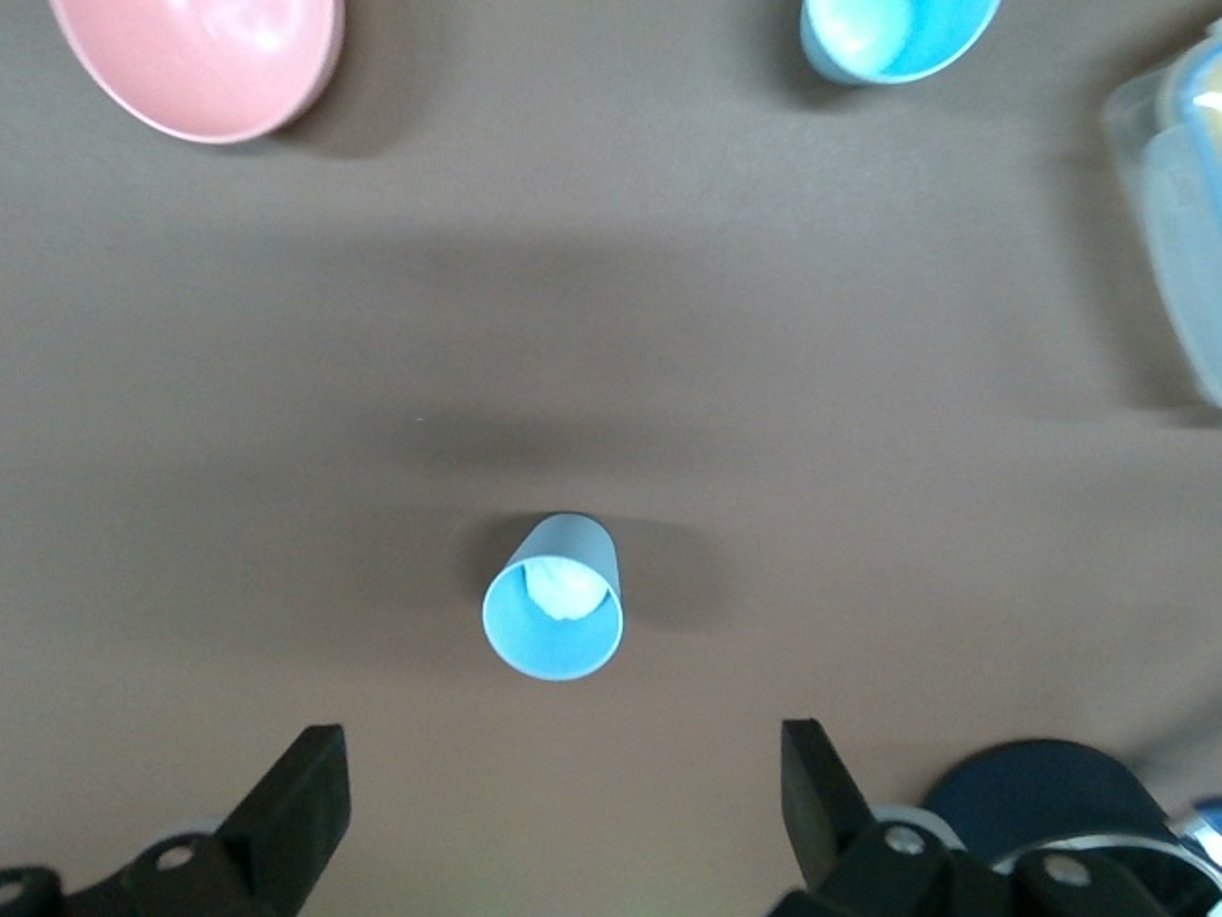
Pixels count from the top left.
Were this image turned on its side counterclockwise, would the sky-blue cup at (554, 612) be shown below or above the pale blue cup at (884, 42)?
Below
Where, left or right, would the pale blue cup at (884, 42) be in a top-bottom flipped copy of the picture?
Right
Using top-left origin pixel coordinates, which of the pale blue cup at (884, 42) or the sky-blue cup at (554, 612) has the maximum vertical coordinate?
The sky-blue cup
